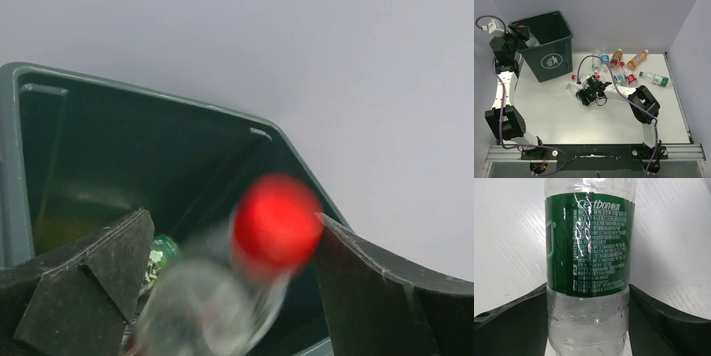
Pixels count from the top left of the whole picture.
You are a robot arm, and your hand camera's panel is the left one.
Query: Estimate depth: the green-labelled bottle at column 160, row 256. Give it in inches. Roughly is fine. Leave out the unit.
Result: 18
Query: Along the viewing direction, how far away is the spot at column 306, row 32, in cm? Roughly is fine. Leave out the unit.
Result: 36
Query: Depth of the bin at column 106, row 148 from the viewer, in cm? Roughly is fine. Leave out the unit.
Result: 31
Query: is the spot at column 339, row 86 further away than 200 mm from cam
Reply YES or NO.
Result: YES
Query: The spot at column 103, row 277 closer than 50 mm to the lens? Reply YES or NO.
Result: NO
